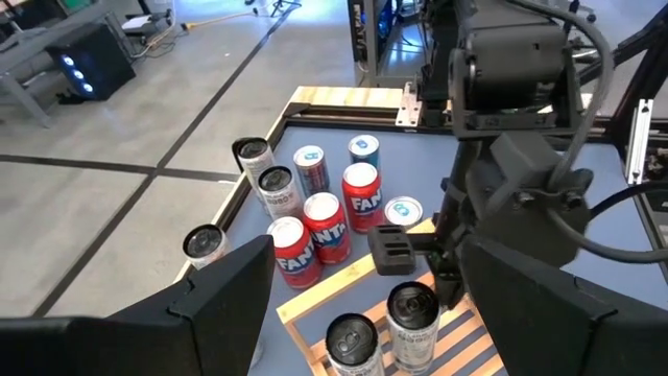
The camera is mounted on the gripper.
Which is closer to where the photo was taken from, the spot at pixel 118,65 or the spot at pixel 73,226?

spot at pixel 73,226

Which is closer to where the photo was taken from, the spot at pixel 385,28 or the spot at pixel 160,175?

spot at pixel 160,175

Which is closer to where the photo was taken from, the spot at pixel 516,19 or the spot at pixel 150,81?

spot at pixel 516,19

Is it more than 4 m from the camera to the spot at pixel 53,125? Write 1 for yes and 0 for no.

0

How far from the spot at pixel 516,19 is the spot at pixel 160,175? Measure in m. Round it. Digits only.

2.2

